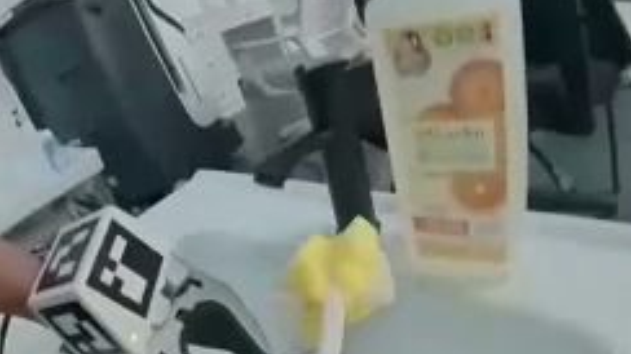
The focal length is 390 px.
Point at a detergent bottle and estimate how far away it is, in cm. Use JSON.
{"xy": [451, 140], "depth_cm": 25.8}
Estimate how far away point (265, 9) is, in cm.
303.9
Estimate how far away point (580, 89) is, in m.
0.582
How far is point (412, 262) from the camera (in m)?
0.335
